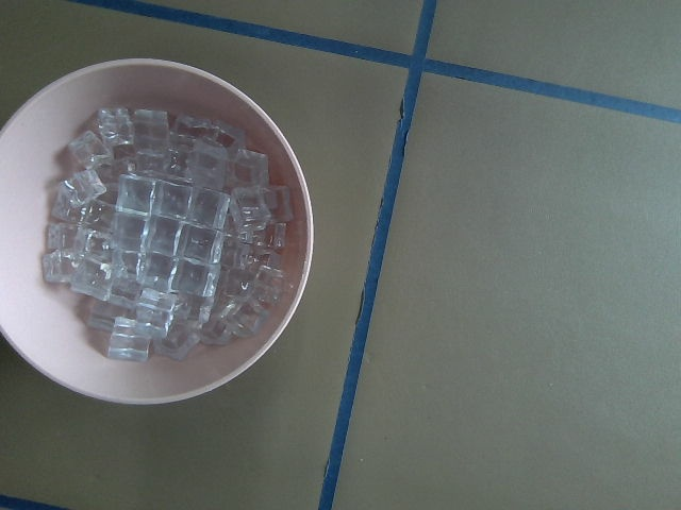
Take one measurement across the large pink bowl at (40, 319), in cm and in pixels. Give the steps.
Physical size ≈ 20.2 cm
Edge pixels: (156, 60), (156, 403)
Apparent size = 403 - 60 = 343 px
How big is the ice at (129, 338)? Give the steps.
Physical size ≈ 2.6 cm
Edge pixels: (126, 359), (132, 320)
Apparent size = √((132 - 126)² + (359 - 320)²) = 39 px
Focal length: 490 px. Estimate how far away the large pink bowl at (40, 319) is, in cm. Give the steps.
Depth = focal length · physical size / apparent size = 490 · 20.2 / 343 = 28.9 cm
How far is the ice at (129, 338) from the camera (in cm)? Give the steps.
Depth = focal length · physical size / apparent size = 490 · 2.6 / 39 = 32.7 cm
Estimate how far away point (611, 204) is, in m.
0.378
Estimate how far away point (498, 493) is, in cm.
38.3
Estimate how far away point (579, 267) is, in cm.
37.9
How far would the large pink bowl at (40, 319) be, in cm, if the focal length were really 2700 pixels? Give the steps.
Depth = focal length · physical size / apparent size = 2700 · 20.2 / 343 = 159.0 cm
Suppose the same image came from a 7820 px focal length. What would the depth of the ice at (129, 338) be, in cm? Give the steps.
Depth = focal length · physical size / apparent size = 7820 · 2.6 / 39 = 521.3 cm
